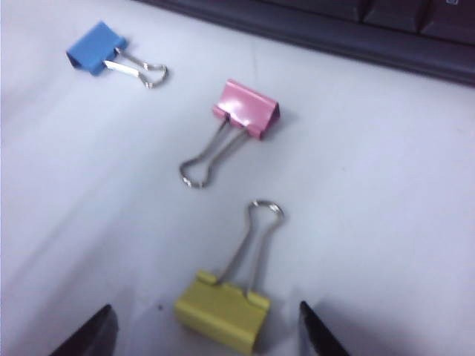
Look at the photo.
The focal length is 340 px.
Give the straight-line distance between the yellow clip located at (213, 307) and the tool tip. Tell me briefly.
Around 0.006 metres, I'd say.
